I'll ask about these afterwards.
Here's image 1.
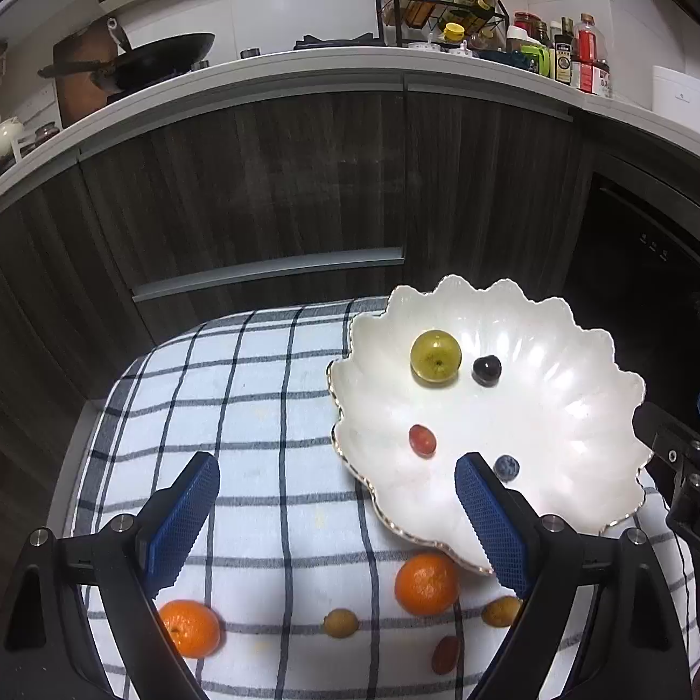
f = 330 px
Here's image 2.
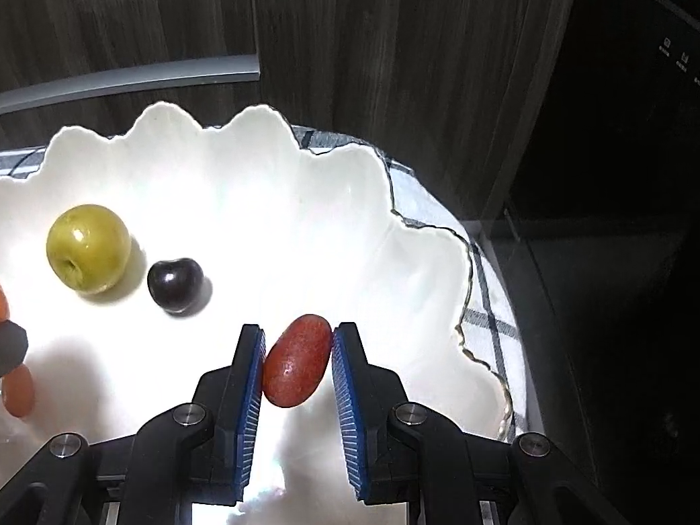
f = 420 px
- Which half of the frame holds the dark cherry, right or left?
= left
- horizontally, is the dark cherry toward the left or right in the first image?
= right
